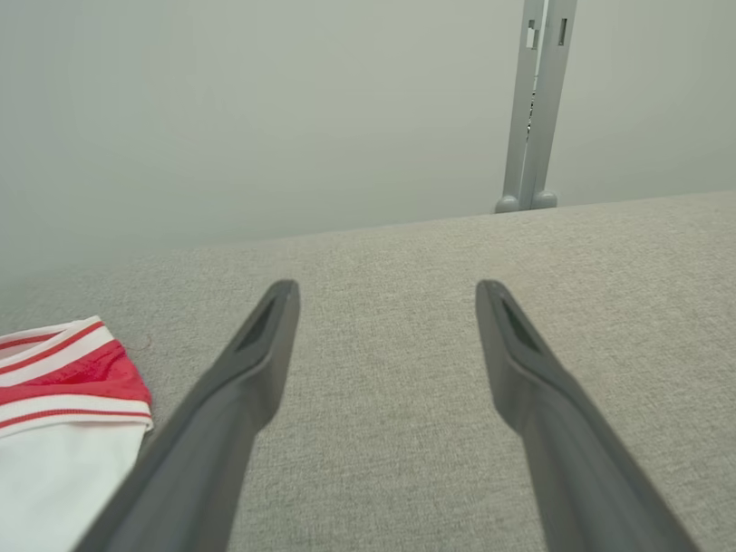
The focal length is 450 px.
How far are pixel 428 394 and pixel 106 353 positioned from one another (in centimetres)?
17.4

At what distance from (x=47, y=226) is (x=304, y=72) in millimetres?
436

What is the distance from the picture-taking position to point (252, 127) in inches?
24.20

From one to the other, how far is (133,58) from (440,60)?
399 millimetres

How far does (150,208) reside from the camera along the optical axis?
653 millimetres

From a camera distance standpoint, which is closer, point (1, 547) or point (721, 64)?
point (1, 547)

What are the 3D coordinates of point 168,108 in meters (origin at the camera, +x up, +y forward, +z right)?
(0.224, 0.585, -0.266)

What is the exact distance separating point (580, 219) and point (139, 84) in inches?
21.70

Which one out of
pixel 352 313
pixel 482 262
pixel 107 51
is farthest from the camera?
pixel 107 51

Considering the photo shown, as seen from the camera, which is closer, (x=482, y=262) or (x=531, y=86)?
(x=482, y=262)

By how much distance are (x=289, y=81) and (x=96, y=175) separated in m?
0.302

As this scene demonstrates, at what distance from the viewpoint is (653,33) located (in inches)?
24.63

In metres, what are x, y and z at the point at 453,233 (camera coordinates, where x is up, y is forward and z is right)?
(0.036, 0.376, 0.072)

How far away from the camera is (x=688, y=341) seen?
238 millimetres

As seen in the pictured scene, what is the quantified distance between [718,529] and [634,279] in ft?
0.545

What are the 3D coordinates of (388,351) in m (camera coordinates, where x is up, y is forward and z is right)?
(-0.042, 0.245, 0.011)

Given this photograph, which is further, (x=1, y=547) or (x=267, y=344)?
(x=1, y=547)

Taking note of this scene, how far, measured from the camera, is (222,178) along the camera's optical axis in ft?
2.117

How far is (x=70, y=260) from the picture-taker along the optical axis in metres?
0.677

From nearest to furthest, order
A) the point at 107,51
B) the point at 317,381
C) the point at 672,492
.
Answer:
the point at 672,492 → the point at 317,381 → the point at 107,51

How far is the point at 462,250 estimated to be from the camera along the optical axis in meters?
0.339

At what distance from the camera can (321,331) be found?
26.4cm

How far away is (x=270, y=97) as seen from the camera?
0.598m
